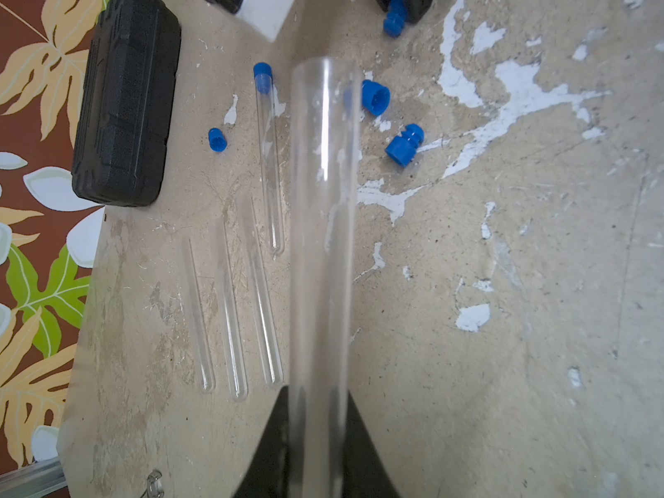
Q: From this vantage point, how far off is pixel [608, 373] in mm? Format: JSON
A: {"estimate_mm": 121}
Q: I want to know how far pixel [278, 461] is from the camera. In mm, please. Format: JSON
A: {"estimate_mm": 63}
Q: between pixel [570, 330] and pixel [234, 447] which is further from camera
Format: JSON
A: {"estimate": "pixel [234, 447]"}
Q: I want to know how far pixel [610, 258] is from the camera. In mm, please. Format: JSON
A: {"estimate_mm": 124}
Q: Give me the direct distance from pixel [610, 258] to pixel [570, 330]. In mm, please. Format: JSON
A: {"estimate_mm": 32}
Q: Please tell me the depth of pixel [585, 273] as seen from the camera. In mm, please. Format: JSON
A: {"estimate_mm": 128}
Q: Tell me how far it is between pixel [585, 273] and pixel [234, 447]. In mm, please. Format: JSON
A: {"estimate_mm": 262}
